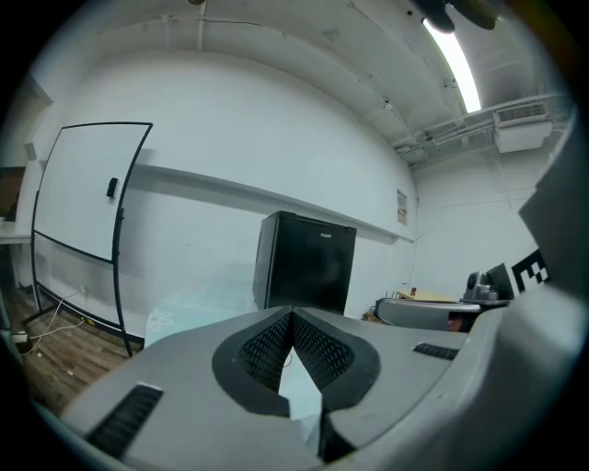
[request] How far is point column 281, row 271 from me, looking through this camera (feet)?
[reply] 1.7 ft
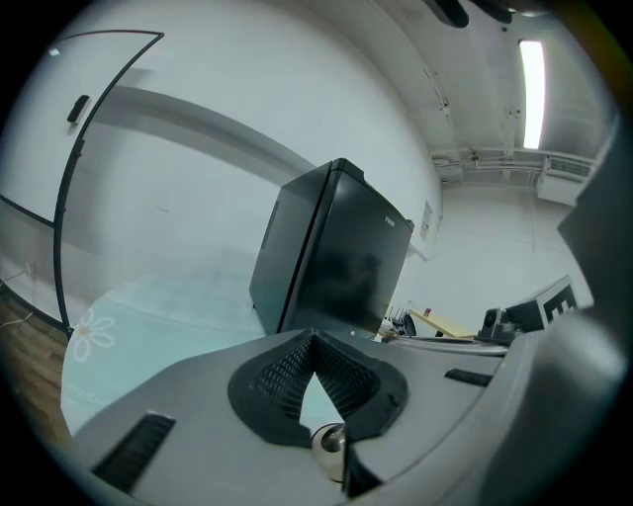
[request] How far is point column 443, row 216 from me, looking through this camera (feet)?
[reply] 7.4 ft
